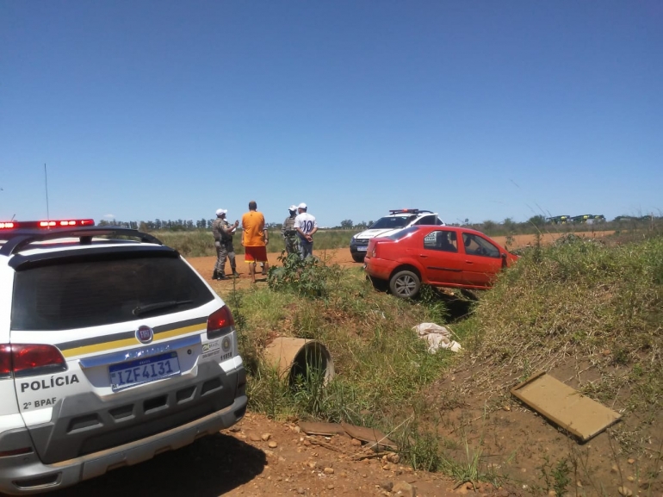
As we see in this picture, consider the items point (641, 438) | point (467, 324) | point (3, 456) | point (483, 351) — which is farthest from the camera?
point (467, 324)

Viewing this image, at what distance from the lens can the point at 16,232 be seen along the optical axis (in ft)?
14.1

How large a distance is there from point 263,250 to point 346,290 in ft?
11.9

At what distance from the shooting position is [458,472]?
4.44m

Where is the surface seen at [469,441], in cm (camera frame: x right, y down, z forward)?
(144, 200, 548)

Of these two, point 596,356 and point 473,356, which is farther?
point 473,356

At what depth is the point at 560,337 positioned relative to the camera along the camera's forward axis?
6270 millimetres

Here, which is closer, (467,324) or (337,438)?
(337,438)

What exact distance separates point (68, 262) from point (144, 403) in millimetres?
986

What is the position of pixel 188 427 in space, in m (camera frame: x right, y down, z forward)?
(-0.92, 1.15, 3.40)

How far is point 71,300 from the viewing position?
10.2 ft

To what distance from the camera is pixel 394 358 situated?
24.3 feet

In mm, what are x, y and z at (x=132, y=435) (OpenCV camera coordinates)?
(-1184, 1110, 3135)

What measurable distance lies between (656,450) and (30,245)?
5.20 metres

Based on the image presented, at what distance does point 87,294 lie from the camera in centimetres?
319

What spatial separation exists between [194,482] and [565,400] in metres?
3.73

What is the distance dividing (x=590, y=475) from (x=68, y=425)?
13.7 ft

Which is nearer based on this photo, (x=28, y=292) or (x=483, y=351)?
(x=28, y=292)

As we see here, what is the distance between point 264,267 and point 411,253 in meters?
4.08

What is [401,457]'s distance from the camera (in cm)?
462

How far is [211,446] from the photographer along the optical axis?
4.46 m

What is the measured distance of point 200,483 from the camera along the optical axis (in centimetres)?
383

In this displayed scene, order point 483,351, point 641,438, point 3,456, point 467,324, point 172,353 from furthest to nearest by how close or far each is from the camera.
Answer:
point 467,324 → point 483,351 → point 641,438 → point 172,353 → point 3,456
